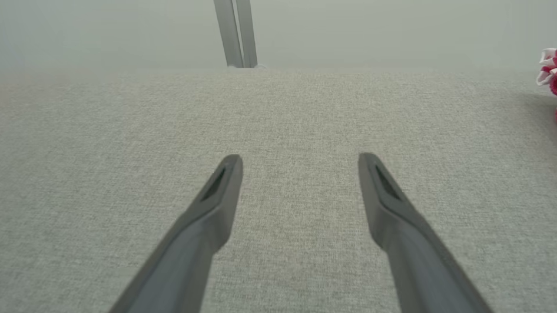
Find the distance between the counter @ (295,105) and the camera. In centimeters, please.
Answer: 28.9 centimetres.
Work out how far the surface at (482,158) is from the camera's viewpoint. In centimeters, please.
Answer: 21.6 centimetres.
Tell me how far into the scene the surface at (158,77) sits, measured from the camera. In centimeters, please.
Answer: 37.4 centimetres.
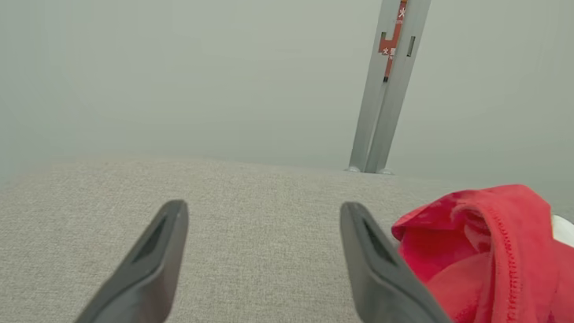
Find the distance between the surface at (92,101) and the camera. In centimeters, please.
Answer: 72.6 centimetres.
Work out how far the surface at (342,291) is from the camera's viewpoint. In centimeters, please.
Answer: 27.6 centimetres.
Tell me how far into the scene the surface at (93,270) sits, measured from the camera. In centimeters, please.
Answer: 26.9 centimetres.
